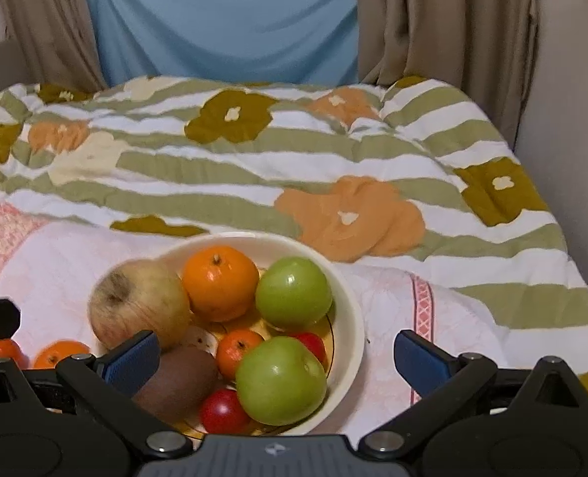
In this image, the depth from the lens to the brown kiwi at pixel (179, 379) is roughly 21 cm.
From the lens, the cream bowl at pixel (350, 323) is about 26 cm away.
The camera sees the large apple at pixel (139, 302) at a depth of 22 cm.
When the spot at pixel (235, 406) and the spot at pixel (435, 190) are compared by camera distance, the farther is the spot at pixel (435, 190).
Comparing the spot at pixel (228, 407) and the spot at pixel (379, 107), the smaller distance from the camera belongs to the spot at pixel (228, 407).
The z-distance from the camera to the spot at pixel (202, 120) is 96 cm.
